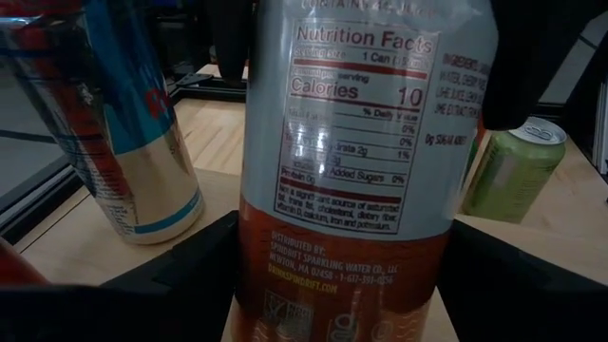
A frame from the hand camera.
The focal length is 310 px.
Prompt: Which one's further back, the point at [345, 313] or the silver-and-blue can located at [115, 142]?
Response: silver-and-blue can located at [115, 142]

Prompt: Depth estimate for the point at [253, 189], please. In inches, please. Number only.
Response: 3.1

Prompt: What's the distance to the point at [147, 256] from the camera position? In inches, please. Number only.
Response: 6.9

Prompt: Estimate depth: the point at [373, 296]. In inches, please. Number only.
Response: 2.9

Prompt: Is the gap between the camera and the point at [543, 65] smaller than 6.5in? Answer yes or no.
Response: yes

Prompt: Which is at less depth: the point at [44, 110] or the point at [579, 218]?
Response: point at [44, 110]

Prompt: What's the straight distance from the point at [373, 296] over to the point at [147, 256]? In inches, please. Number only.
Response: 5.8

